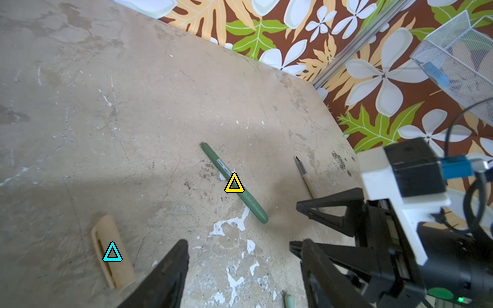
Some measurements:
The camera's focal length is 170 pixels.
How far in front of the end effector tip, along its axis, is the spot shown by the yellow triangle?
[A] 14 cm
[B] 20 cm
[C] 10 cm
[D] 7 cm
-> A
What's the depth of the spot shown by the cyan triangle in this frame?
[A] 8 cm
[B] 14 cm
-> B
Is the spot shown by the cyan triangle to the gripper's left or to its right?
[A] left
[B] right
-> A
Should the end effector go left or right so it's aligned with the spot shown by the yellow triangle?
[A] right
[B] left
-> B
